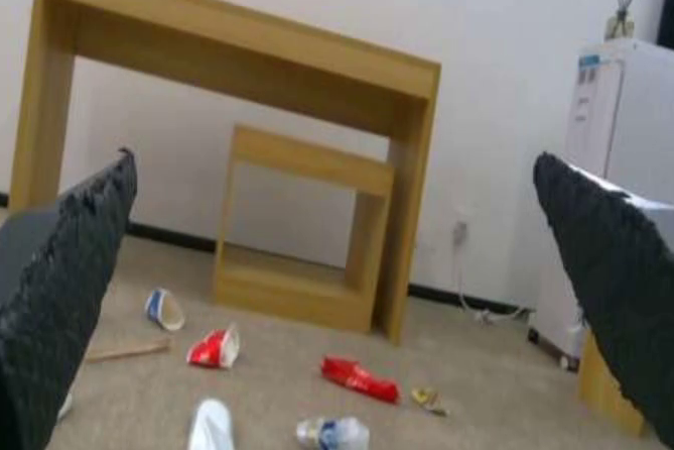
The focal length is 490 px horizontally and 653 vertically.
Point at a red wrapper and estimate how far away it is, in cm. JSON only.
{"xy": [339, 370], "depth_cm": 133.5}
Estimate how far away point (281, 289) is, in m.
1.69
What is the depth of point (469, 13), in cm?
232.7
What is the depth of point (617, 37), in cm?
193.0
